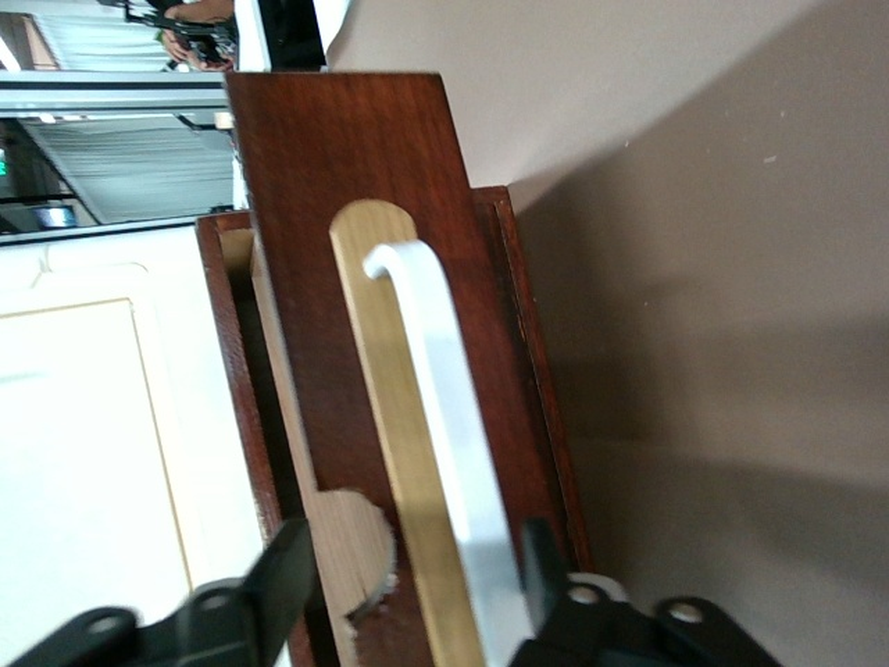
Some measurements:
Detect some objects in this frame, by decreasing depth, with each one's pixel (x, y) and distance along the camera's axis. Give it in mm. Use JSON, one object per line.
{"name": "white cabinet door", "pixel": [124, 477], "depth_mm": 288}
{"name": "dark brown wooden drawer", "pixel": [311, 146], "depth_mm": 178}

